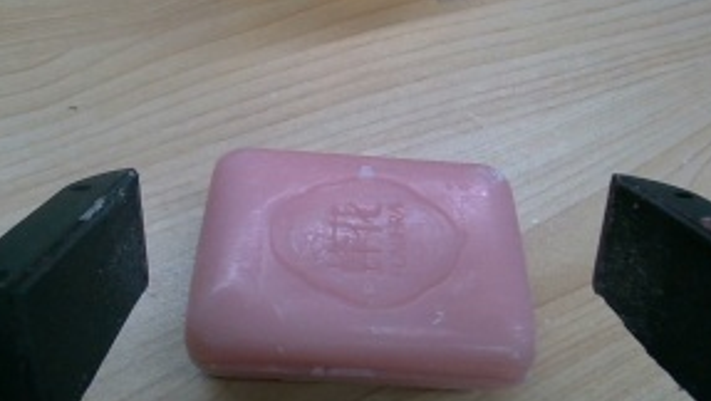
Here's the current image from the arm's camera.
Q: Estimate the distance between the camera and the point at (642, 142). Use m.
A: About 0.189m.
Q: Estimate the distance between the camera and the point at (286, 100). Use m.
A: About 0.178m.
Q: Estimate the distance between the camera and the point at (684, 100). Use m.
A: About 0.203m.
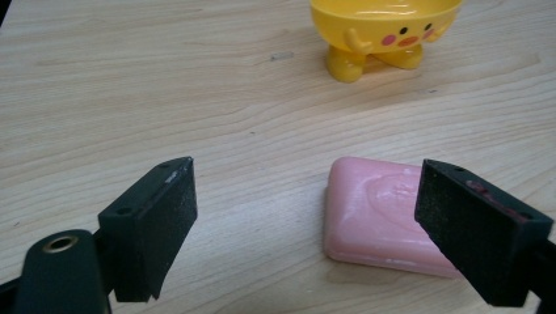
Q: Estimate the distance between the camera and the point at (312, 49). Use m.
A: About 0.262m.
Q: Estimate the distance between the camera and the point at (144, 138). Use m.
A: About 0.191m.
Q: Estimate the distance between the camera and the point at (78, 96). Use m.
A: About 0.210m.
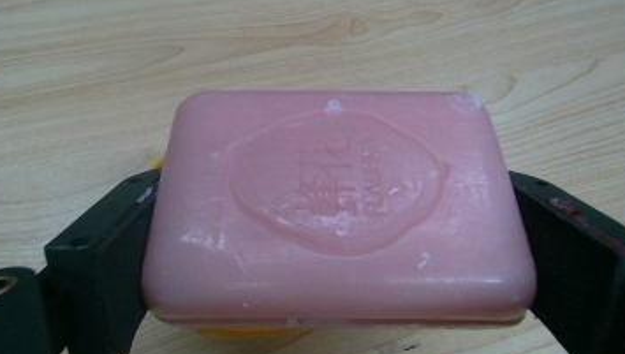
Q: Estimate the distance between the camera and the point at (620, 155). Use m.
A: About 0.221m.
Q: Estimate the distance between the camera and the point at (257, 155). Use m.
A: About 0.082m.
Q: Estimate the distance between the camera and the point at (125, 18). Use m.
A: About 0.213m.
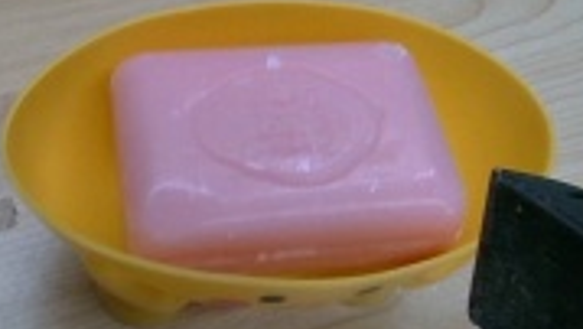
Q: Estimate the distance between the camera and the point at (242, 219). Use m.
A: About 0.152m.
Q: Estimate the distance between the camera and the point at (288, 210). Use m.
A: About 0.155m.
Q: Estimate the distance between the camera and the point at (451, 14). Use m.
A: About 0.278m.
